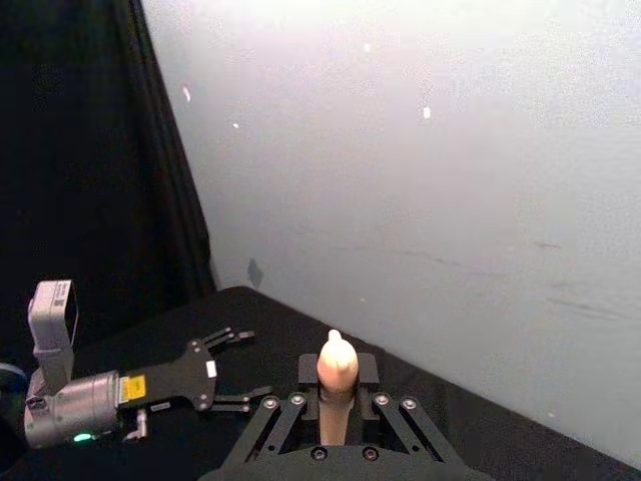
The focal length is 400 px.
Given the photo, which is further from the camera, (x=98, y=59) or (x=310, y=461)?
(x=98, y=59)

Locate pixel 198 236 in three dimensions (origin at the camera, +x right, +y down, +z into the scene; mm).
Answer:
(-305, -10, 1006)

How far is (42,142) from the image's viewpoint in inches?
31.79

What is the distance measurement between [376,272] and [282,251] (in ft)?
0.787

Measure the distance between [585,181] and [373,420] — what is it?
33.1 centimetres

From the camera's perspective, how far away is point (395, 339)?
60.7cm

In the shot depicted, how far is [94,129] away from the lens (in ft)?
2.834

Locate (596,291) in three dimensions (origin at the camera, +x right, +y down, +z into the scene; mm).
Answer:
(264, 48, 371)

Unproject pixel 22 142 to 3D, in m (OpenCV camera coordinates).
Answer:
(-0.595, -0.197, 0.786)

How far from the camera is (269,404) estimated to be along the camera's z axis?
0.423 feet

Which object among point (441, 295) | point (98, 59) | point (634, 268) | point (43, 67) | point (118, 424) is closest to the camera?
point (634, 268)

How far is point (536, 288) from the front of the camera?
1.357 feet

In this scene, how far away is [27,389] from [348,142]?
18.21 inches

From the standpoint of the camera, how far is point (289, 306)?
2.657ft

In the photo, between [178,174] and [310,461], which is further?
[178,174]

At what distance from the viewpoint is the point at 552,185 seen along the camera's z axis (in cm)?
37.1

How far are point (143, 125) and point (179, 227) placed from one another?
0.253m

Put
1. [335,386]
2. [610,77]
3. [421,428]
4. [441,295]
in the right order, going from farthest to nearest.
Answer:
[441,295] → [610,77] → [335,386] → [421,428]

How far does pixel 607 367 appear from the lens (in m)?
0.386

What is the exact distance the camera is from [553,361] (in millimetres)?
425

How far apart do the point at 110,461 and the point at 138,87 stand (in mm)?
761

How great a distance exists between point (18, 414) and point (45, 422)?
27 mm

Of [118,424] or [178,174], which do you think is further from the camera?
[178,174]
